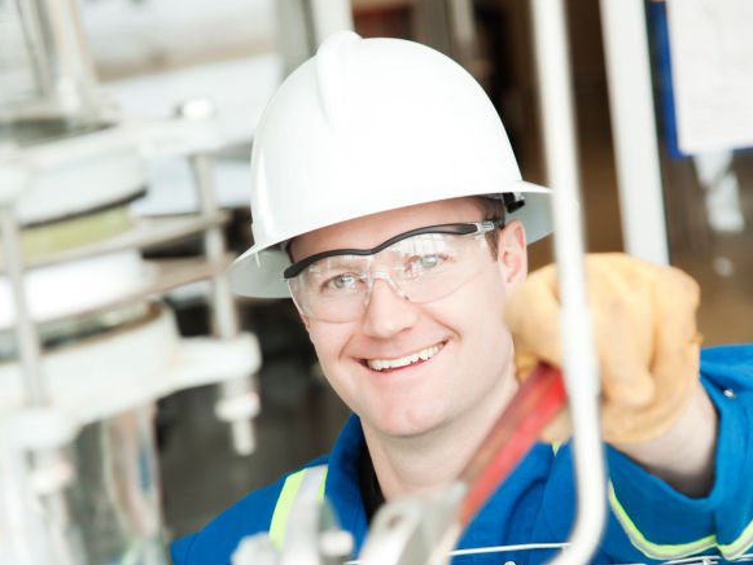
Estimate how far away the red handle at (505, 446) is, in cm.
139.4
